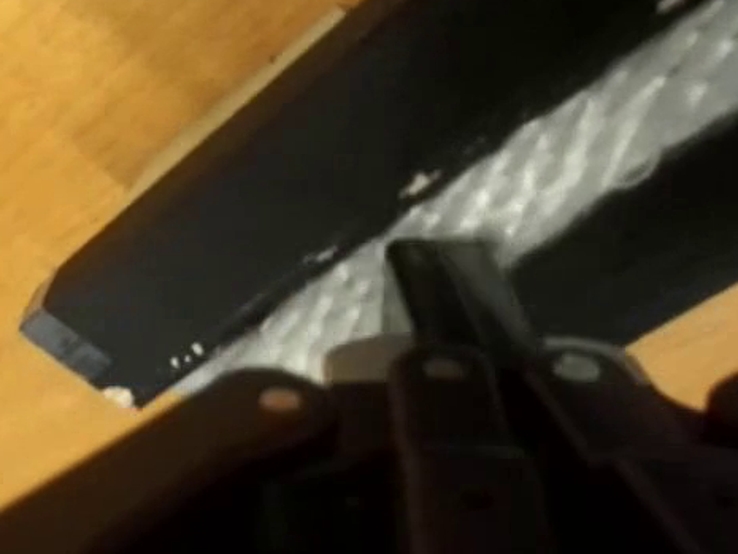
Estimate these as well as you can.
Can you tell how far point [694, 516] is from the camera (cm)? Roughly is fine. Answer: 10
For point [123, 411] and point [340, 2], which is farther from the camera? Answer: point [123, 411]
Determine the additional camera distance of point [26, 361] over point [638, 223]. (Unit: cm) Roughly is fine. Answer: 11
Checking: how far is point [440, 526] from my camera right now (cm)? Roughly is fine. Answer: 10
